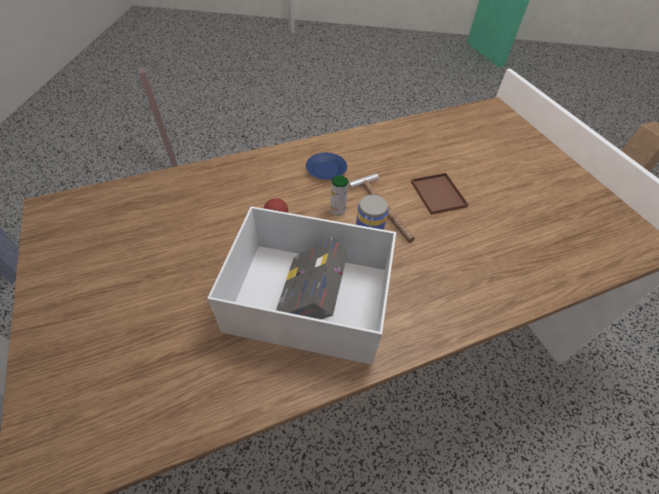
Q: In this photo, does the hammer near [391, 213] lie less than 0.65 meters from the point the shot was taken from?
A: no
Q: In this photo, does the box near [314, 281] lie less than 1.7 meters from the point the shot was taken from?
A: yes
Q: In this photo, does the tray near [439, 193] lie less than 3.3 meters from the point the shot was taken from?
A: yes
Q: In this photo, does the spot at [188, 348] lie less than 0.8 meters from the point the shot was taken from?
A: no
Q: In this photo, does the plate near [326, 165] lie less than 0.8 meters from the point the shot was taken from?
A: no
